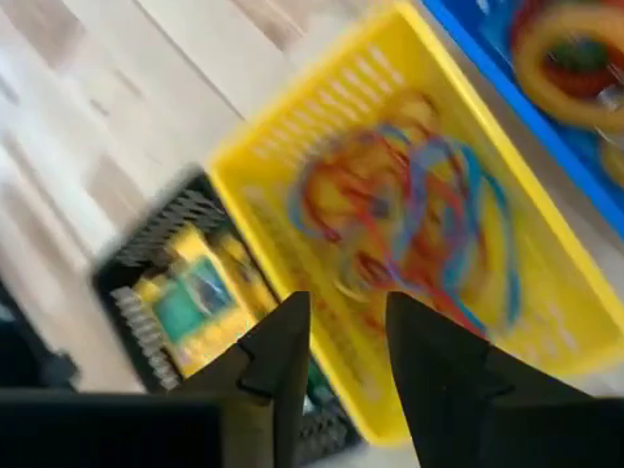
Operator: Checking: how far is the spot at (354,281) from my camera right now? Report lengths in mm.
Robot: Approximately 226mm
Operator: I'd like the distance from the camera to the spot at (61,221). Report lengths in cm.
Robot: Approximately 34.0cm
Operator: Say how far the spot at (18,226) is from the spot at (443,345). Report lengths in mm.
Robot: Approximately 402mm
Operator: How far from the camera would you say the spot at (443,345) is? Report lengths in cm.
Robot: Approximately 7.4cm
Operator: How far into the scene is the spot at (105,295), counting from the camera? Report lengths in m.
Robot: Approximately 0.253m
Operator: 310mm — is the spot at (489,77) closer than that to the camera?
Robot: Yes
